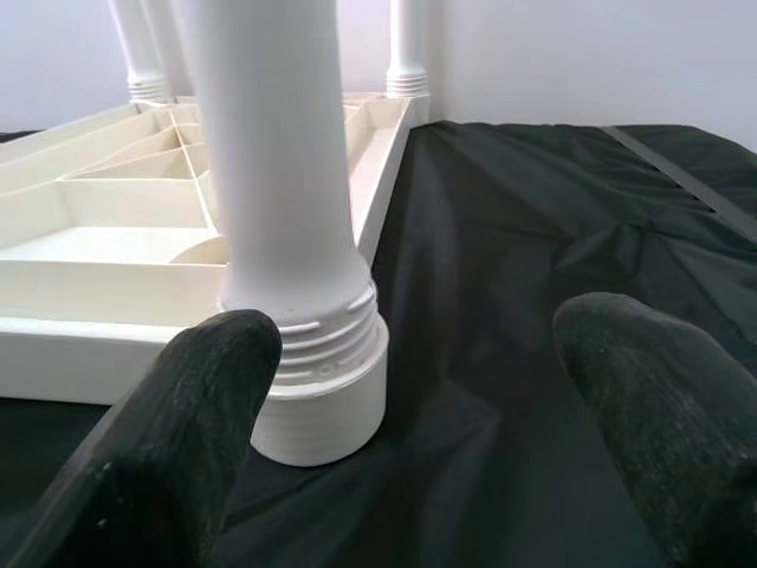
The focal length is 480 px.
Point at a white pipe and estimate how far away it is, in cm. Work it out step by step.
Location: (146, 79)
Edges: (123, 54), (154, 46)
Apparent size = sqrt((154 - 123)^2 + (54 - 46)^2) = 32 px
Physical size ≈ 3.7 cm
Distance from the camera = focal length * physical size / apparent size = 480 * 3.7 / 32 = 55.5 cm
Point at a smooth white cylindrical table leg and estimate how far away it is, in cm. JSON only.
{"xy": [406, 76], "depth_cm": 55.9}
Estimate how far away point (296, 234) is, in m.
0.139
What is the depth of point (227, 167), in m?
0.133
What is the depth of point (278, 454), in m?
0.167
